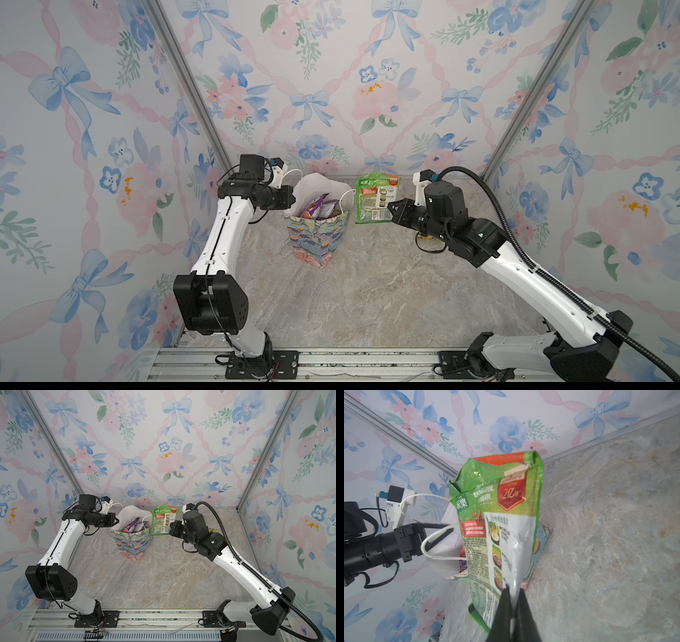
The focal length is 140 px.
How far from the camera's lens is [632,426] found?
0.412 m

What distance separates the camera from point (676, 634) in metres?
0.236

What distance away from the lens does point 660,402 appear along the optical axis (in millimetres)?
368

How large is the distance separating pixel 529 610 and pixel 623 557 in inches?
13.62

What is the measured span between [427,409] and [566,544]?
2.077ft

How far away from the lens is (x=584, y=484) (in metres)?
0.434

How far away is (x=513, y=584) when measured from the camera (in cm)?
8.4

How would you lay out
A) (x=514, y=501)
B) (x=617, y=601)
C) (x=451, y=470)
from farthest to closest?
(x=451, y=470)
(x=617, y=601)
(x=514, y=501)

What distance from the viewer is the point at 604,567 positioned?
328 mm

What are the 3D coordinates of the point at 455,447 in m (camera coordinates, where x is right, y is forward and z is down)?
(-0.254, 0.640, -0.290)

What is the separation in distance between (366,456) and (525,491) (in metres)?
0.748

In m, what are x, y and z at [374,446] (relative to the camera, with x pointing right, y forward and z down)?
(-0.538, 0.562, -0.259)

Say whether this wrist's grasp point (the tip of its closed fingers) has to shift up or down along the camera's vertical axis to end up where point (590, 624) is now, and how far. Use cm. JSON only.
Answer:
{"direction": "down", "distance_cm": 17.5}

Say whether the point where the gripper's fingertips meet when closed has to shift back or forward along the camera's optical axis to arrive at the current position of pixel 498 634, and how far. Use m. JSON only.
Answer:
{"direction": "back", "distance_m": 0.035}

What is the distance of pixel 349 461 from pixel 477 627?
707mm

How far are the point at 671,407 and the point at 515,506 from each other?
1.868 ft

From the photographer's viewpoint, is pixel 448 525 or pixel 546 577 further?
pixel 546 577

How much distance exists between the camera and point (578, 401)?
40.1 centimetres

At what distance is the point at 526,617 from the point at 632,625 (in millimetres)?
341

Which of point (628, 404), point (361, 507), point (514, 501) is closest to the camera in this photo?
point (514, 501)

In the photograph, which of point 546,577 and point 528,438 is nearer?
point 546,577

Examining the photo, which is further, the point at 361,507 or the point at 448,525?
the point at 361,507

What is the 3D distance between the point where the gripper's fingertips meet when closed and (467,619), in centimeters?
56.9

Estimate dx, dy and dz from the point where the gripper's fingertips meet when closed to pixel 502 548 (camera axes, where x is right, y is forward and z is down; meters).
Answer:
(-0.007, 0.004, -0.029)

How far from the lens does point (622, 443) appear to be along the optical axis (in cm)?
40.6

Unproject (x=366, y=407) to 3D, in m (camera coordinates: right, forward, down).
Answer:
(-0.542, 0.537, -0.380)

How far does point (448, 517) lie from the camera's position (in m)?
0.356
